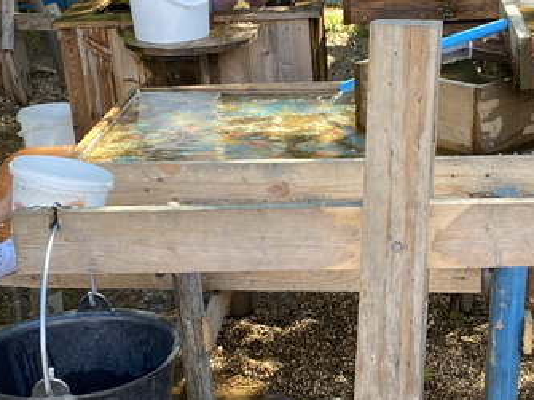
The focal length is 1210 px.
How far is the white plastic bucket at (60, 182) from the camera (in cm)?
203.9
